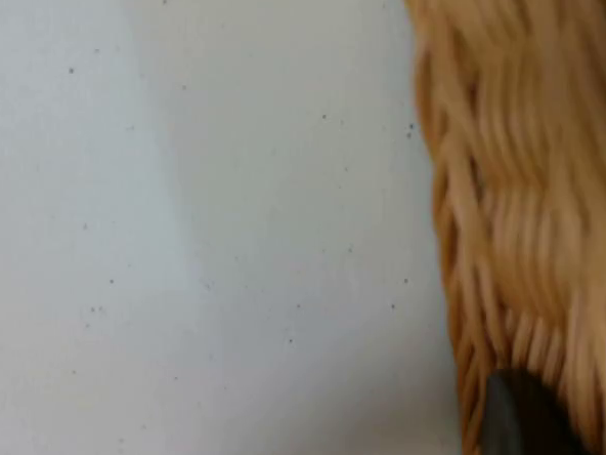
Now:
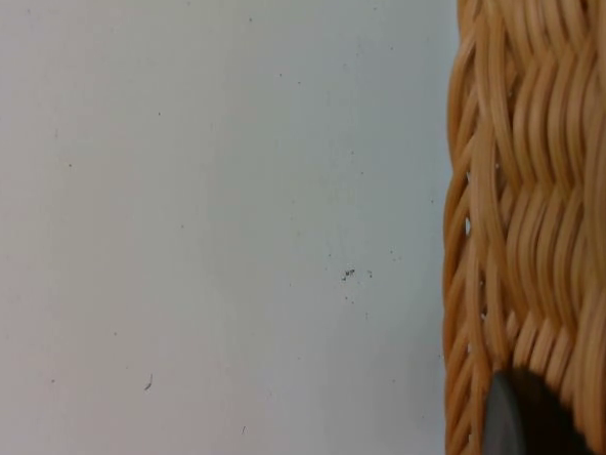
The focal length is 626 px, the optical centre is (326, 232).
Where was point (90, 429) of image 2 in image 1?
out of view
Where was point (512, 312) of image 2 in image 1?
moved
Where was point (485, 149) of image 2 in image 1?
moved
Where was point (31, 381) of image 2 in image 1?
out of view
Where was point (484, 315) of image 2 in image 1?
moved
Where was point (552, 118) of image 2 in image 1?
moved
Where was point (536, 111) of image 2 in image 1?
moved
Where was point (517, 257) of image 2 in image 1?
moved
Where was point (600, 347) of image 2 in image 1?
moved
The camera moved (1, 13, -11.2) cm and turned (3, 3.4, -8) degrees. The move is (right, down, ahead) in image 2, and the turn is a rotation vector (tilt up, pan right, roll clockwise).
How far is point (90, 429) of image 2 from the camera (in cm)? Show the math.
Same point in image 1: out of view, so can't triangulate
Depth ≈ 22.7 cm
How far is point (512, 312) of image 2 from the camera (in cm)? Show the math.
Same point in image 1: it moved, so can't triangulate
Depth ≈ 12.5 cm
